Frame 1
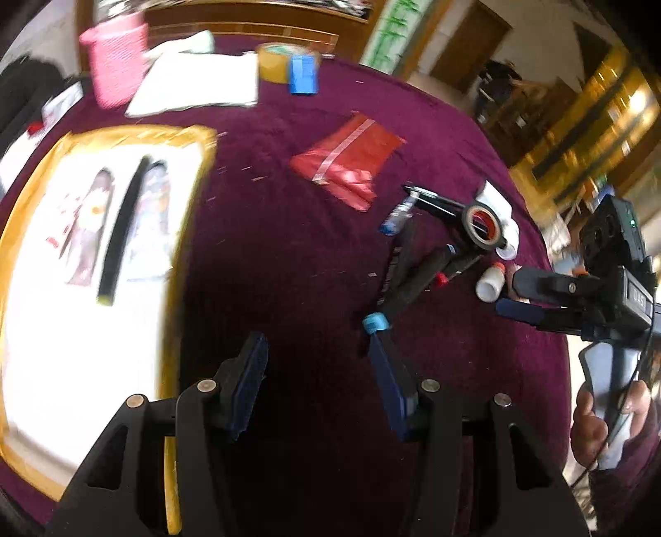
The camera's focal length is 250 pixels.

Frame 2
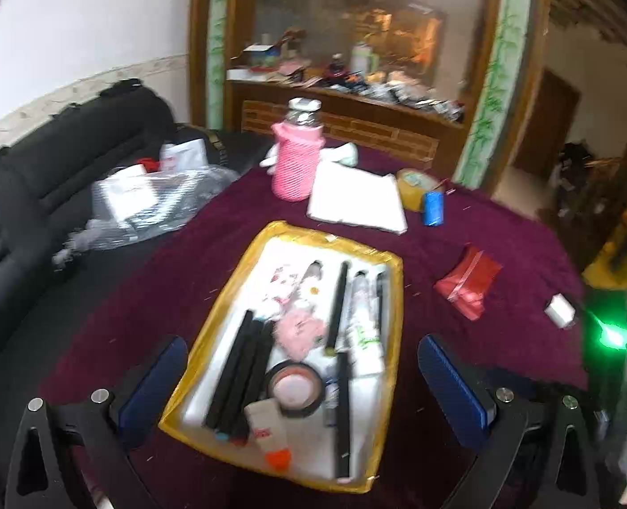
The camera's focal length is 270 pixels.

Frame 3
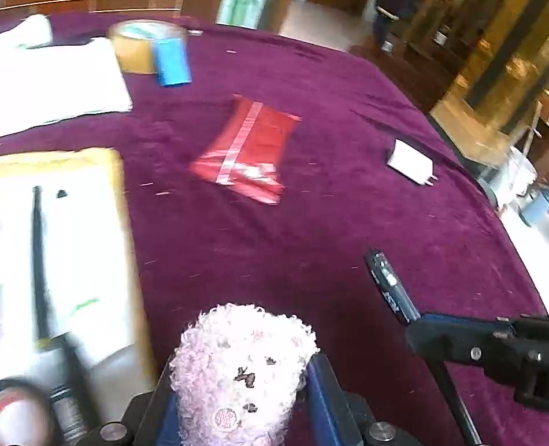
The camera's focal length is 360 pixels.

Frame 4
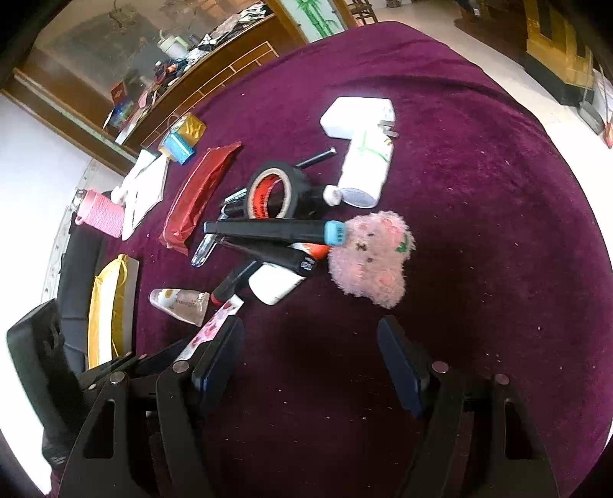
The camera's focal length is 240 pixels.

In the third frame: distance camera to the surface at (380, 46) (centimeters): 307.8
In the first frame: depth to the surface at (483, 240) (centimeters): 23.5
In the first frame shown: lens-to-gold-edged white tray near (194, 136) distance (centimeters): 17.8
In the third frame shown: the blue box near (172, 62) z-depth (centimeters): 41.7
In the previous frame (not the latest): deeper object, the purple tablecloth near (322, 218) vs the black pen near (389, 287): purple tablecloth
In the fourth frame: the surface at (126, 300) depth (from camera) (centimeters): 28.3
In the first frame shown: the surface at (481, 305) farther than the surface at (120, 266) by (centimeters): 9.0
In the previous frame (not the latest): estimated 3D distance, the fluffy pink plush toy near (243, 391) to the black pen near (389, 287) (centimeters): 11.0
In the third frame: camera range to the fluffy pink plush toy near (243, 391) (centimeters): 9.4
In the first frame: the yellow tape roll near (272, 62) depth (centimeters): 29.4
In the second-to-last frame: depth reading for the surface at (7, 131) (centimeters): 29.1
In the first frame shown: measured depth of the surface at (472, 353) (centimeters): 20.8
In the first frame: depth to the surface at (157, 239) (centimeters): 15.7
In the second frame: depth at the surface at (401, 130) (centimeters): 112.2
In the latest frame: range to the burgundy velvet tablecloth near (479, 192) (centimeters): 13.2
